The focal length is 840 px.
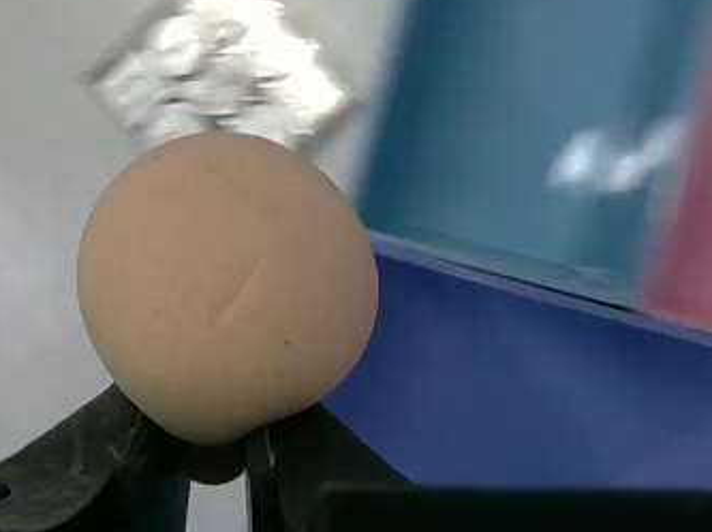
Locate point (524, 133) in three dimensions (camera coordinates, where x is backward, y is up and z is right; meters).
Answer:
(-0.274, 0.042, 0.053)

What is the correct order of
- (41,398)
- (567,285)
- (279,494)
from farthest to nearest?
(41,398) → (567,285) → (279,494)

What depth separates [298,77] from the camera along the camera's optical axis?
272mm

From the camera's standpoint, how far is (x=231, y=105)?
0.27 m

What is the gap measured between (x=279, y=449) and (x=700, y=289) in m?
0.22

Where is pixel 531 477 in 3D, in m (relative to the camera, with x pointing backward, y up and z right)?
(-0.285, -0.069, 0.056)

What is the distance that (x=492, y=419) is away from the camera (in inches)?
11.20

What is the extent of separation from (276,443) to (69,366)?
0.23 m

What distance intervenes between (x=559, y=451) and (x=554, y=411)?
1.3 centimetres

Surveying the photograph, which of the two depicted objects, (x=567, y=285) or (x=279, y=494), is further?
(x=567, y=285)

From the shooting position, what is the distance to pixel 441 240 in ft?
0.91

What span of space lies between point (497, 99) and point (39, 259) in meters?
0.17

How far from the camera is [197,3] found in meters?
0.28

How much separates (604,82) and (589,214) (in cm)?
4.2

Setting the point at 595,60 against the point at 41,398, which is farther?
the point at 41,398

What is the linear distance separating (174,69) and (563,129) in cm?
12.8

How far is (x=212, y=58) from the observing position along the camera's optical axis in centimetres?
27.3

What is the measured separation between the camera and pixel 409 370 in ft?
0.93

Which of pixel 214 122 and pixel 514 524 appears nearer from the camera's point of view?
pixel 514 524

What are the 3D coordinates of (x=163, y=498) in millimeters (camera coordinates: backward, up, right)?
(-93, -26, -22)

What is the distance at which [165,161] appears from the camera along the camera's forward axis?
0.10 meters

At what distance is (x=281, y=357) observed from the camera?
3.70 inches

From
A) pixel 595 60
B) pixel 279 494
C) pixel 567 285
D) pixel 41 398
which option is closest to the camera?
pixel 279 494
